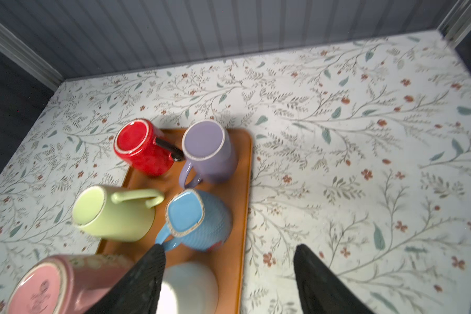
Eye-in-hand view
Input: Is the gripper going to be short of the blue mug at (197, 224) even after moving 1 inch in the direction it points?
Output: yes
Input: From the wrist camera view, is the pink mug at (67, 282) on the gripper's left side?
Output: yes
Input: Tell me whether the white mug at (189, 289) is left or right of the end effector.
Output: left
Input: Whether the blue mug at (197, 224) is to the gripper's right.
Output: no
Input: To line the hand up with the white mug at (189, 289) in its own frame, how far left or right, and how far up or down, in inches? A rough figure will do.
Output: left by 2 inches; down by 5 inches
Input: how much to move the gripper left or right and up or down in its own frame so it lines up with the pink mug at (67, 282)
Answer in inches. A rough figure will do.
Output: left by 7 inches; down by 5 inches
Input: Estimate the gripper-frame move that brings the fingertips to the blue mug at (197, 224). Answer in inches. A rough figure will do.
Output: left by 1 inch; down by 3 inches; forward by 4 inches
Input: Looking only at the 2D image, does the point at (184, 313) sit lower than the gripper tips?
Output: yes
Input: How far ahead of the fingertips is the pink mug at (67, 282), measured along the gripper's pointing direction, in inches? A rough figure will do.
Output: 2 inches
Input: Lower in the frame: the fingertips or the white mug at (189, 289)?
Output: the white mug at (189, 289)
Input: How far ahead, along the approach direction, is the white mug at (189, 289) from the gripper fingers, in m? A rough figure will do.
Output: 0.05 metres
